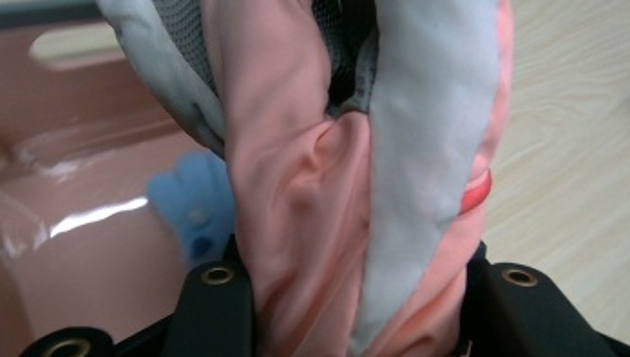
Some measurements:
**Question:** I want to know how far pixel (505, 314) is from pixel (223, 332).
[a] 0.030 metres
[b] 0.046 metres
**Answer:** b

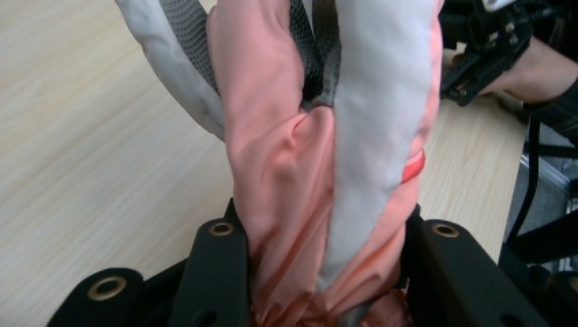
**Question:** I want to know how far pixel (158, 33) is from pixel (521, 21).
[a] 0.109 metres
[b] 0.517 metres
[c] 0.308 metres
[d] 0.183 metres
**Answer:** c

